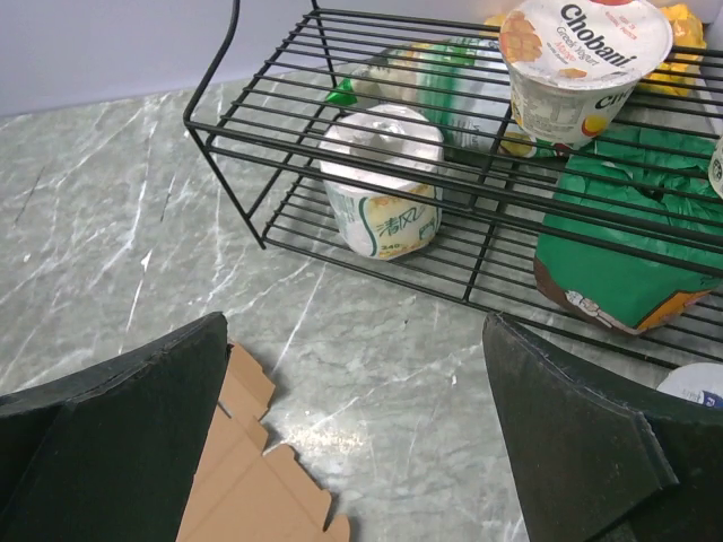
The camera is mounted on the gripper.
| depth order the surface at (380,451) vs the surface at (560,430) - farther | the surface at (380,451) |
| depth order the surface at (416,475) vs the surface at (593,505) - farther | the surface at (416,475) |
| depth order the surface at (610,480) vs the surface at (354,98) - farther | the surface at (354,98) |
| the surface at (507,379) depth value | 124 mm |
